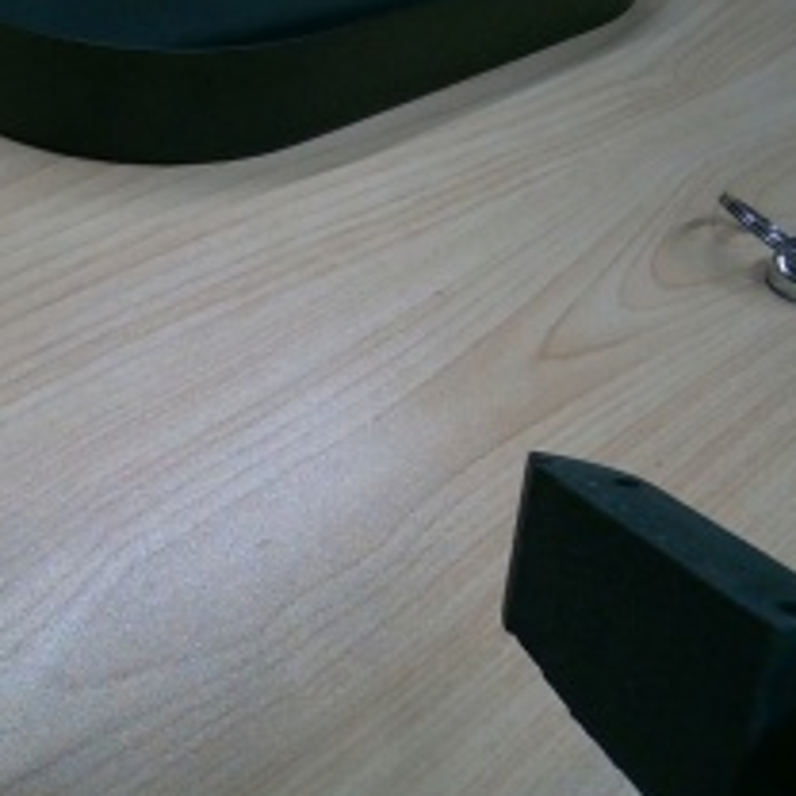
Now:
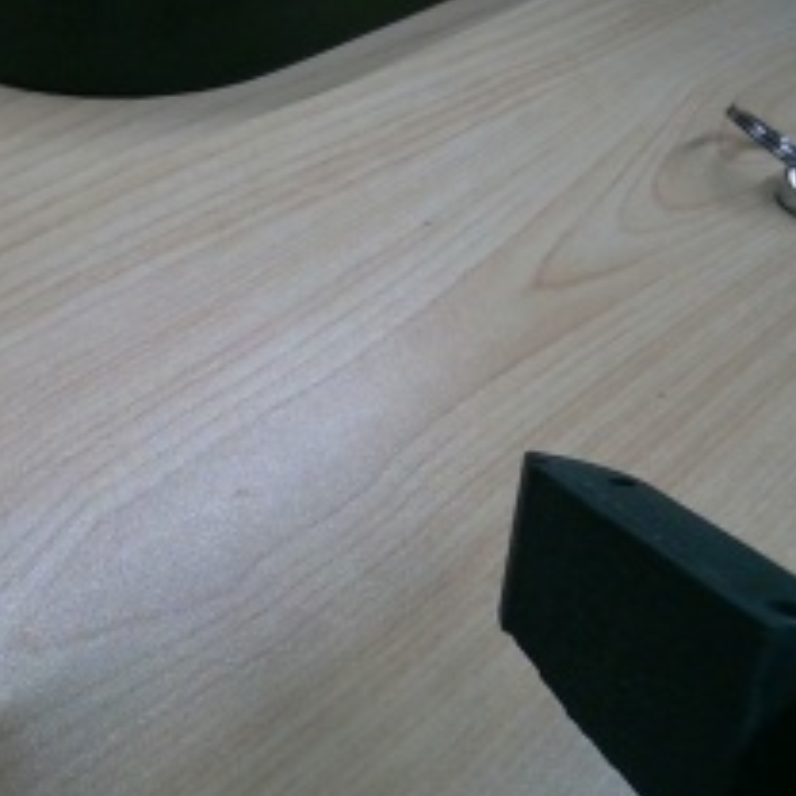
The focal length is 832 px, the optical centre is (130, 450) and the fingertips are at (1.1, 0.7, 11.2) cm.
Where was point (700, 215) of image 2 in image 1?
[695, 294]
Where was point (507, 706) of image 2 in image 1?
[515, 754]
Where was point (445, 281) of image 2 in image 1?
[457, 348]
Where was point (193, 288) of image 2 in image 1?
[220, 348]
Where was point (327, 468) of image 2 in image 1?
[346, 523]
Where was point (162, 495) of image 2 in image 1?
[190, 544]
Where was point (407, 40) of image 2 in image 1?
[420, 119]
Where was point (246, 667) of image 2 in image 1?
[270, 710]
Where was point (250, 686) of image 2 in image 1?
[273, 728]
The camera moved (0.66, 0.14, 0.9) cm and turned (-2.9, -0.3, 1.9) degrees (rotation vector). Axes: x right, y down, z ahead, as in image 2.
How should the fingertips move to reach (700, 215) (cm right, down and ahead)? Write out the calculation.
Same point in image 1: (695, 294)
Lens distortion: small, but there's too little parallax to triangulate reliably
Estimated depth ≈ 18.6 cm
Right of the camera ≈ 12.9 cm
Down from the camera ≈ -5.3 cm
Offset = (right, down, depth) − fingertips = (12.9, -5.3, 18.6) − (1.1, 0.7, 11.2) = (11.8, -6.0, 7.4) cm
Between the fingers? no
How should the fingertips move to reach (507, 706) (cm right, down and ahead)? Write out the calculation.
Same point in image 1: (515, 754)
Lens distortion: small
Without the rotation = (515, 754) rotated by (2.9, 0.3, -1.9) degrees = (523, 695)
Parallax in x = 523 − 507 = 16 px
Pixels from centre = 523 − 130 = 393 px
Depth = (focal length × move right − pixels from centre × move ahead) ÷ parallax = (832 × 0.66 − 393 × 0.9) ÷ 16 = (549.12 − 353.7) ÷ 16 = 195.42 ÷ 16 = 12.2 cm
Right of the camera = (x − centre x) × depth ÷ focal length = (507 − 130) × 12.2 ÷ 832 = 5.5 cm
Down from the camera = (y − centre y) × depth ÷ focal length = (706 − 450) × 12.2 ÷ 832 = 3.8 cm
Offset = (right, down, depth) − fingertips = (5.5, 3.8, 12.2) − (1.1, 0.7, 11.2) = (4.4, 3.1, 1.0) cm
Between the fingers? no
